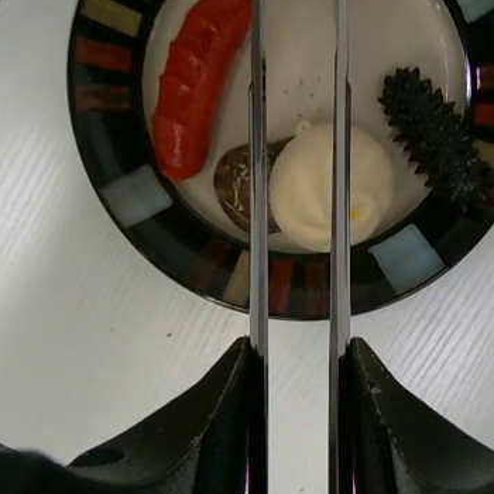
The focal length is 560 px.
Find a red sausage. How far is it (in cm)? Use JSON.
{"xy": [218, 21], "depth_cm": 25.2}
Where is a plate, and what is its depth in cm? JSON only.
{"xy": [452, 17], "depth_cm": 26.6}
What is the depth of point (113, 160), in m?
0.268
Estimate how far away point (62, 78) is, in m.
0.286
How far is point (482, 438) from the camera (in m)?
0.307
